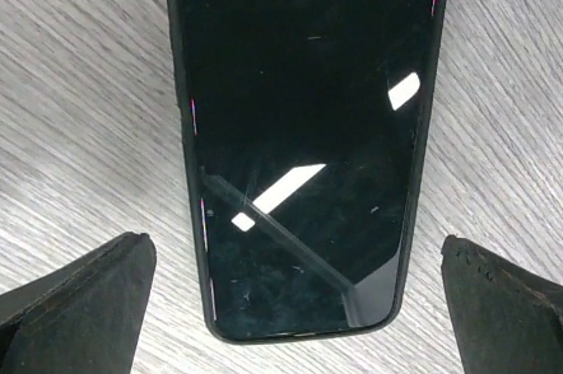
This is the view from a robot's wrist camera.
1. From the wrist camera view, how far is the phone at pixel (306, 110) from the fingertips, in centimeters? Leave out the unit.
4.2
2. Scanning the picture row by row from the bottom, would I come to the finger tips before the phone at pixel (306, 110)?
yes
